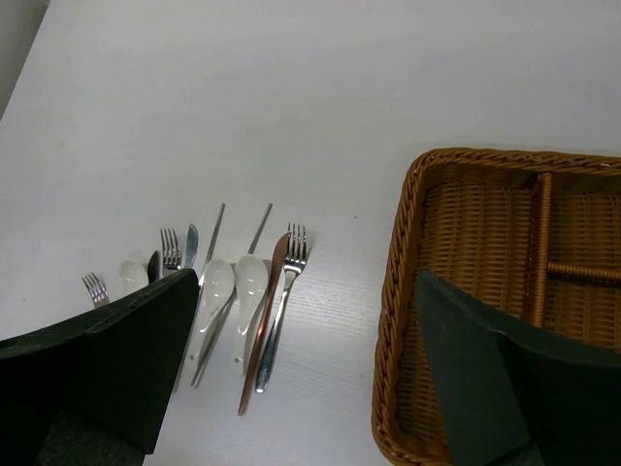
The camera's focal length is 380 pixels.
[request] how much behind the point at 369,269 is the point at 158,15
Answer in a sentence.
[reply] I'd say 18.3 cm.
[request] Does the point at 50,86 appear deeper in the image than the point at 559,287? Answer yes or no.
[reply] Yes.
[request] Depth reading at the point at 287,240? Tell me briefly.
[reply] 45.2 cm.
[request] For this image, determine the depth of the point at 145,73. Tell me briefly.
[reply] 57.9 cm from the camera.
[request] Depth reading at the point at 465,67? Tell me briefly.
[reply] 45.0 cm from the camera.
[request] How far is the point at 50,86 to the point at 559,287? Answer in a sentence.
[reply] I'd say 78.4 cm.
